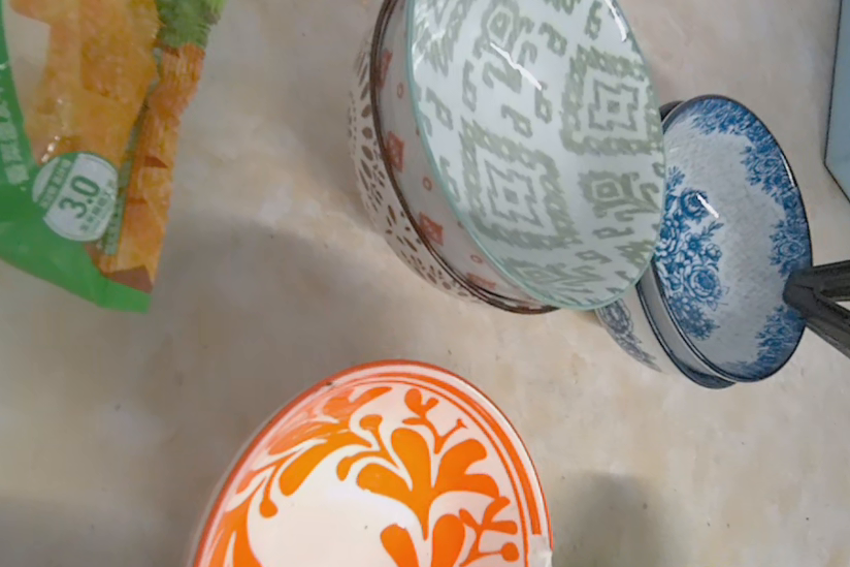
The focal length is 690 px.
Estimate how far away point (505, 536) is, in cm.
22.0
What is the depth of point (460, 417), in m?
0.211
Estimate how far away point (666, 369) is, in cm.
29.0
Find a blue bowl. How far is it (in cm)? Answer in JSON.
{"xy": [734, 242], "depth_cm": 32.3}
